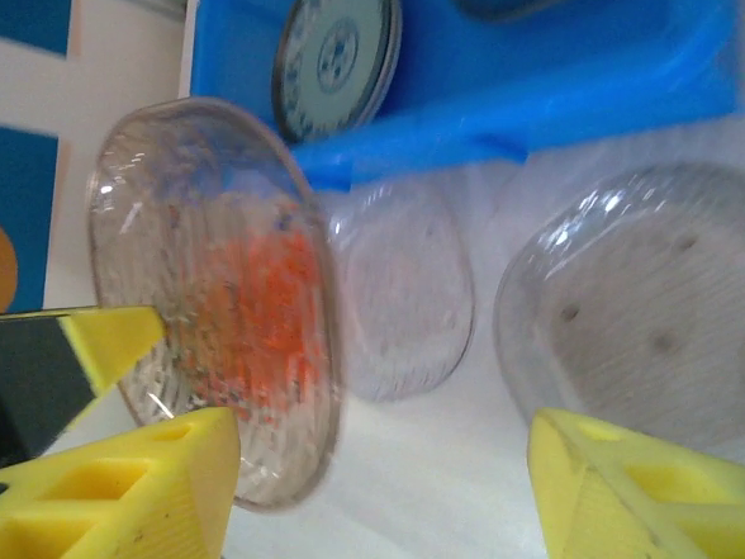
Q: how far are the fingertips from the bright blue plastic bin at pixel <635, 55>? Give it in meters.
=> 0.128 meters
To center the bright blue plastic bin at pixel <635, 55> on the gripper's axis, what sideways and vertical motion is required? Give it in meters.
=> 0.073 meters to the right, 0.060 meters up
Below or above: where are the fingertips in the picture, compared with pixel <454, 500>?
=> above
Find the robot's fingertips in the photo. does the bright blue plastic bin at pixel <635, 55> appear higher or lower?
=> higher
